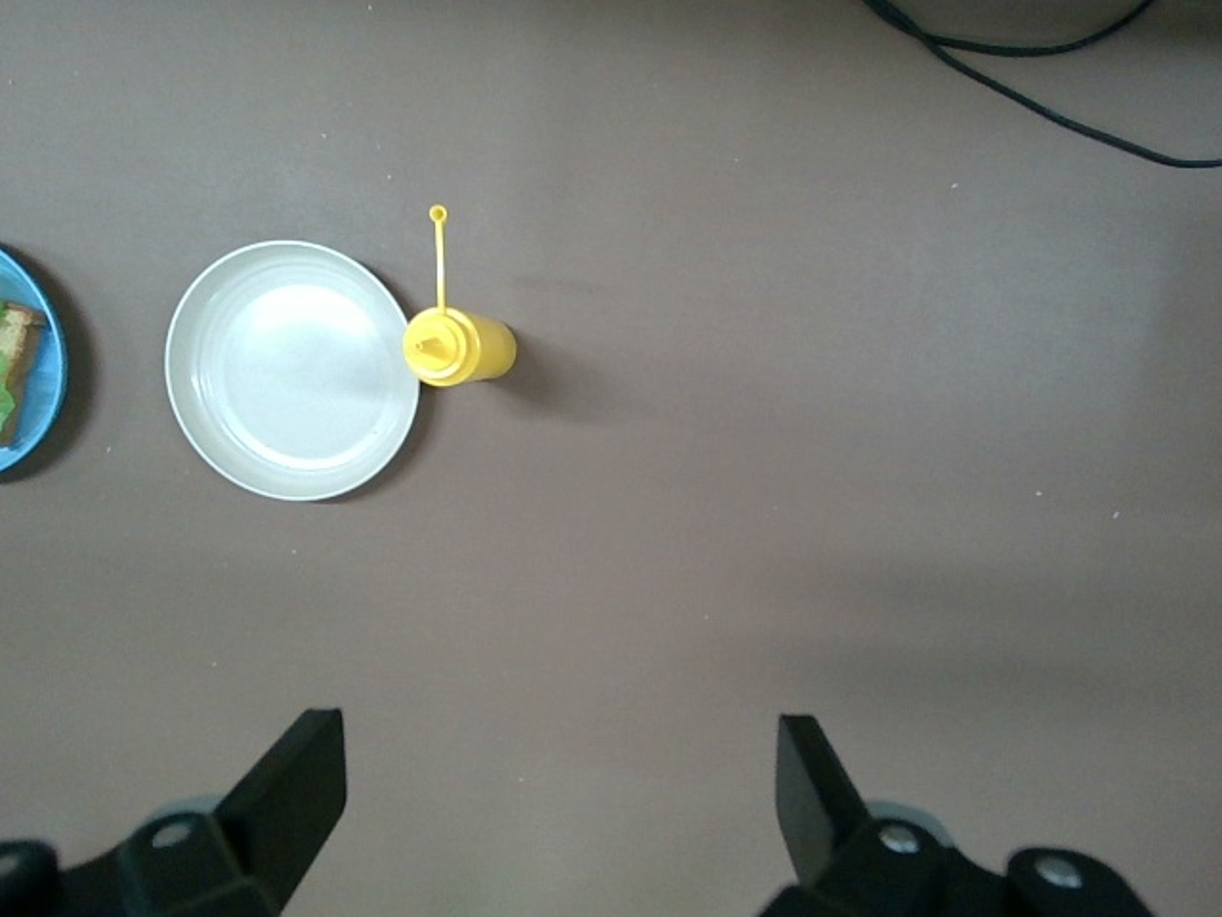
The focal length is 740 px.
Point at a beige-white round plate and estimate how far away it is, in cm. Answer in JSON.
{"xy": [294, 392], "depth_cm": 58.1}
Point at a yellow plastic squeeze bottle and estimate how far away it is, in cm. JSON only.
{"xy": [451, 344], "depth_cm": 43.6}
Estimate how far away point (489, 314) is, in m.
0.573
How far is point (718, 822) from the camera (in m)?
0.622
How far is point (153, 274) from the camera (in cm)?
57.9
